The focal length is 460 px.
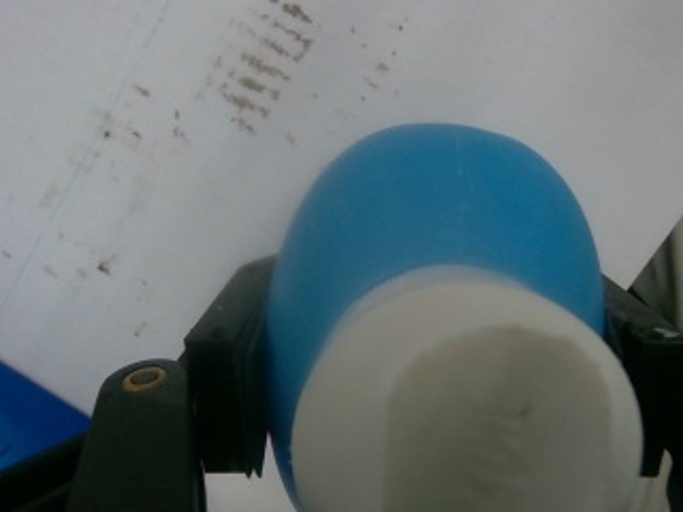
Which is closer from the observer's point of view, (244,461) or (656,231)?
(244,461)

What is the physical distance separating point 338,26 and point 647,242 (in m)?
0.209

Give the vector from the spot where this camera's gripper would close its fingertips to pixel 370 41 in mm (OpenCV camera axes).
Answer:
(0, -123, 135)

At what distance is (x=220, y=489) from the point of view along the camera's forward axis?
0.940 feet

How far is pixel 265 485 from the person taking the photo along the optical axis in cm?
28.4

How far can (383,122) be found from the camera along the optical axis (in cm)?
25.3

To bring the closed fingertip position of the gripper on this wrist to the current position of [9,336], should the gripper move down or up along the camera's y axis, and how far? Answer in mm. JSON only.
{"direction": "down", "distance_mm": 40}

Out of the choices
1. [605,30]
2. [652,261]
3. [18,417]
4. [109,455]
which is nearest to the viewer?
[109,455]

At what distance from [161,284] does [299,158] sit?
109mm

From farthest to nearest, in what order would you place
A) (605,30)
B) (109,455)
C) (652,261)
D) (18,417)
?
(652,261)
(18,417)
(605,30)
(109,455)

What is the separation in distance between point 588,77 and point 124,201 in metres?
0.266

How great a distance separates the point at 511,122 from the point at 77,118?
0.790 ft

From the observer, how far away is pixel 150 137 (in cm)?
26.5

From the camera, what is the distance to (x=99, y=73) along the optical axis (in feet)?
0.862

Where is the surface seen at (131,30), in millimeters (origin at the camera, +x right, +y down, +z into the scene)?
(-114, -123, 258)

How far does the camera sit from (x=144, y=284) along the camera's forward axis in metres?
0.275

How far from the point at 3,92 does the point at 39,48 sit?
3.3 centimetres

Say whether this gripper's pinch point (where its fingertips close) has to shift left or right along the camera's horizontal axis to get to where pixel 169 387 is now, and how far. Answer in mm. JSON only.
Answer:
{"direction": "left", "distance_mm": 41}

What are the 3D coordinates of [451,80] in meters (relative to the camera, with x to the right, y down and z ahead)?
(0.060, -0.095, 0.247)

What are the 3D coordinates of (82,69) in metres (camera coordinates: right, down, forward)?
(-0.143, -0.103, 0.263)

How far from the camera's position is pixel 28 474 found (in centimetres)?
6.6

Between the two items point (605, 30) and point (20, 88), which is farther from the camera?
point (20, 88)

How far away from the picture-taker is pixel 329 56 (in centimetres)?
25.1

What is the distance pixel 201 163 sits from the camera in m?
0.264

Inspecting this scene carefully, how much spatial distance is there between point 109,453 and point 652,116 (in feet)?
0.941

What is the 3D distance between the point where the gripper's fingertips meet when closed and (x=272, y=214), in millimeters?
164

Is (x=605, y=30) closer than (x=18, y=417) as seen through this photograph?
Yes
